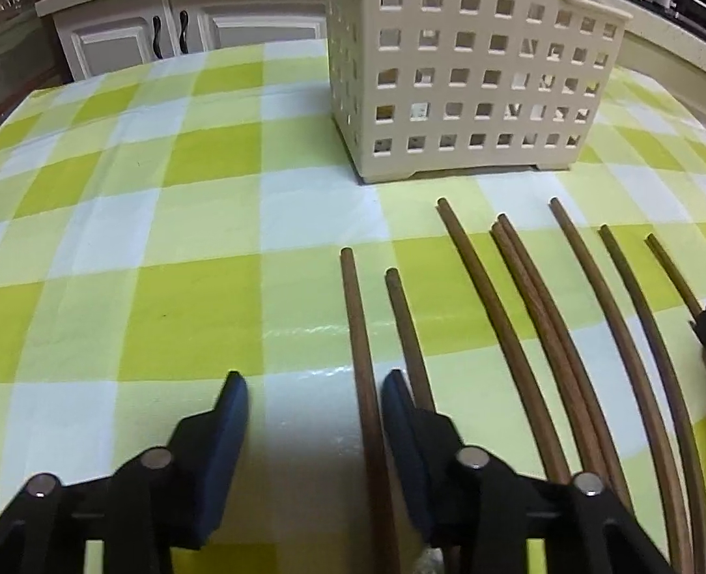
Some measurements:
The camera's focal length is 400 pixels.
For my depth test, please say which of the cream perforated basket at 460,50 and the green-and-white checked tablecloth at 89,245 is the farther object. Answer: The green-and-white checked tablecloth
What's the distance to the surface at 118,126 from the camera position? Answer: Roughly 9.7 inches
How far into the scene is the surface at 384,513, counting from the camera? Answer: Roughly 4.3 inches
between the surface at 348,369 and the surface at 391,419 which is further from camera Answer: The surface at 348,369
Work out whether the surface at 206,35 or the surface at 214,459 is the more distant one. Answer: The surface at 206,35
